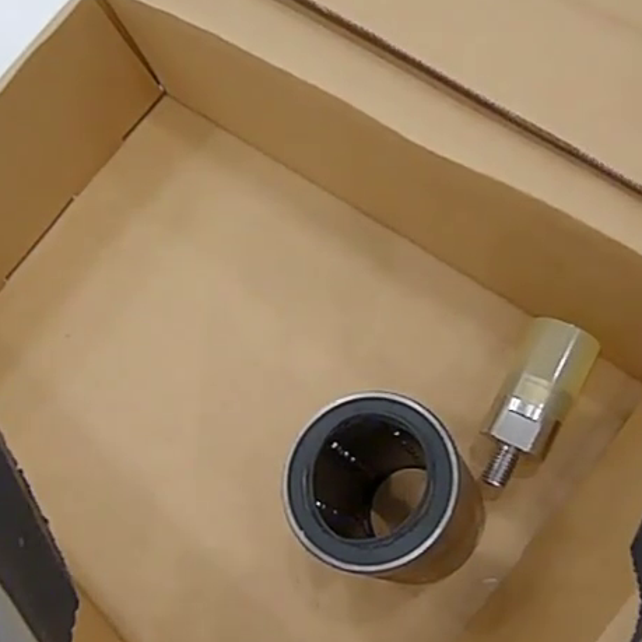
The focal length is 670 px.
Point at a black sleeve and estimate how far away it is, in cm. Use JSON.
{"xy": [371, 504], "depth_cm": 24.6}
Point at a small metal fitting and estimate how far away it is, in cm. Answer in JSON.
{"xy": [533, 400], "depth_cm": 22.3}
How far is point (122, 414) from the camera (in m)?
0.295
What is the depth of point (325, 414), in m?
0.194
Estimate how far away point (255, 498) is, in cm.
26.6
